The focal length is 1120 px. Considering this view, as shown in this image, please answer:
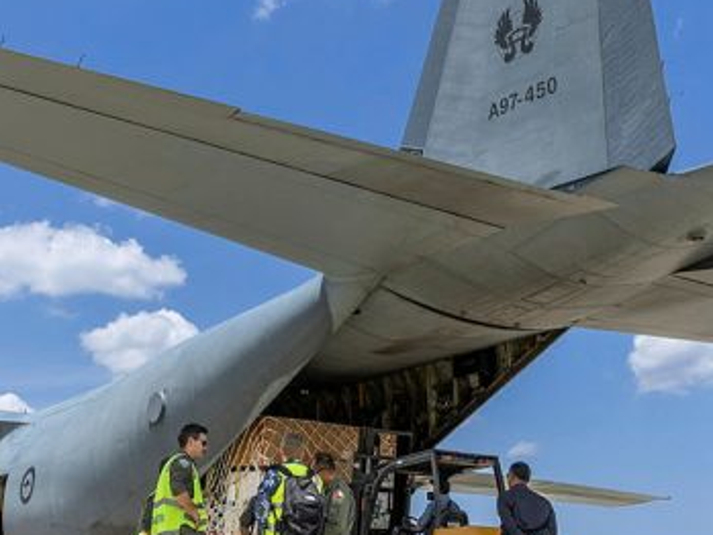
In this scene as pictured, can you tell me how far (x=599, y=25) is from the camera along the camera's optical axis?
7.03 m

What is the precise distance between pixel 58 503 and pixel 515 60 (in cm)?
607

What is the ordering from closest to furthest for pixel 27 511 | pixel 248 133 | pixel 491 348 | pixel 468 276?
pixel 248 133
pixel 468 276
pixel 491 348
pixel 27 511

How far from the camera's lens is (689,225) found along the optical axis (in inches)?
260

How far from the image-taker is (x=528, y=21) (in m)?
7.61

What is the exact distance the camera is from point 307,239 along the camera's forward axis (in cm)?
725

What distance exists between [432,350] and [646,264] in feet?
8.47

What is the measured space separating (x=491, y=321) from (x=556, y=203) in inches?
80.4

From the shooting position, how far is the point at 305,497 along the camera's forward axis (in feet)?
20.5

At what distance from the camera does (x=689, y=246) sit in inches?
270

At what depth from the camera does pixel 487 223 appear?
22.7 feet

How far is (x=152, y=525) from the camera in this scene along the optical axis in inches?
249

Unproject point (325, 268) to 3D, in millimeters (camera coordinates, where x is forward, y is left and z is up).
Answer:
(7812, 215, -5)

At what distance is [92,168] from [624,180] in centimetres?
308

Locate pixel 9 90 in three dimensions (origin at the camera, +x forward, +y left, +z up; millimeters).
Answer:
(5692, 1800, 915)

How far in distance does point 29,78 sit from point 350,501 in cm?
332

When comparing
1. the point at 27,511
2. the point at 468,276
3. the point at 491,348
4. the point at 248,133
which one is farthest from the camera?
the point at 27,511

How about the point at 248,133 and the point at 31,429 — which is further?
the point at 31,429

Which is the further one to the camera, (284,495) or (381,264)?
(381,264)

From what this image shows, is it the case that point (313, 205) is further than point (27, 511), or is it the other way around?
point (27, 511)

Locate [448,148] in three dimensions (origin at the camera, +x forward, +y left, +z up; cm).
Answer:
(810, -67, 87)

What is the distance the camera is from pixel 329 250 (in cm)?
745

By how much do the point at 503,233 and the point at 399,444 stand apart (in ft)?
11.7
